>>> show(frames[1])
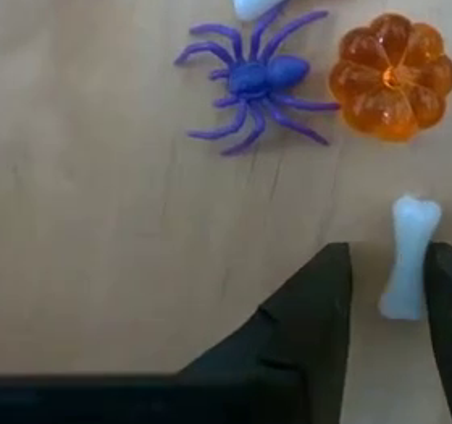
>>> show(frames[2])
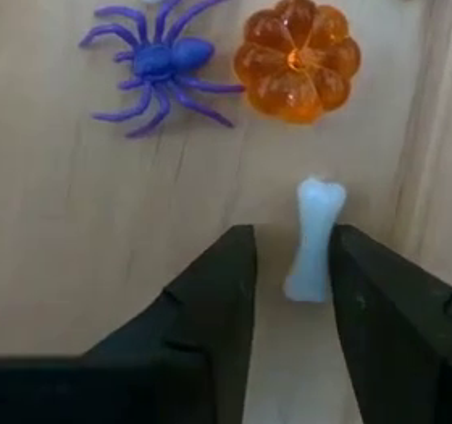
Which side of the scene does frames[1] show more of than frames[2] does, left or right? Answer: left
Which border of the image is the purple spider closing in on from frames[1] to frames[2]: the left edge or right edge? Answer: left edge
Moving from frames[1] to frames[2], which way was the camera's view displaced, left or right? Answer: right
